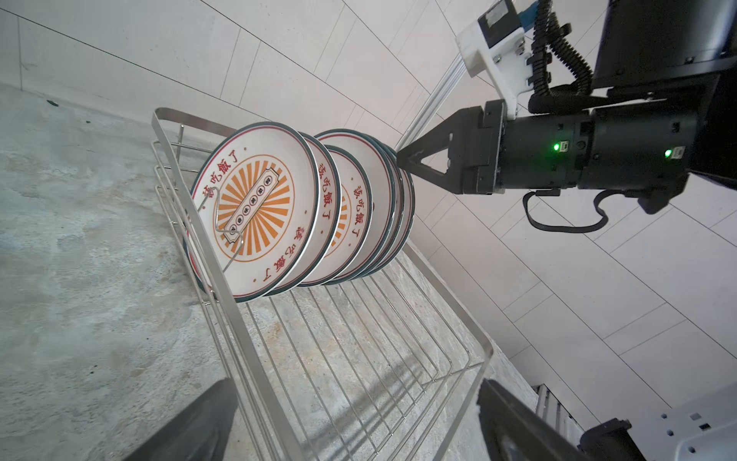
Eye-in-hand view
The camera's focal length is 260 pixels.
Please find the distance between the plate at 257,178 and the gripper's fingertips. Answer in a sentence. From the end effector fingertips to the plate at 257,178 it is 0.249 m.
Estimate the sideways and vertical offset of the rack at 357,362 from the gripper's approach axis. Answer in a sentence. To center the rack at 357,362 on the tool axis, the gripper moves 0.005 m right and 0.199 m down.
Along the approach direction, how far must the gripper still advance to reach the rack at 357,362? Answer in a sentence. The axial distance from the jaws to the rack is 0.182 m.
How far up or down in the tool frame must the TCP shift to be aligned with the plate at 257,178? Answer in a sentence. For the arm to point straight at the plate at 257,178, its up/down shift in gripper coordinates is 0.023 m up.
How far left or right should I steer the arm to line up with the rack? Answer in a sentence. The left/right displacement of the rack relative to the tool tip is 0.005 m right.
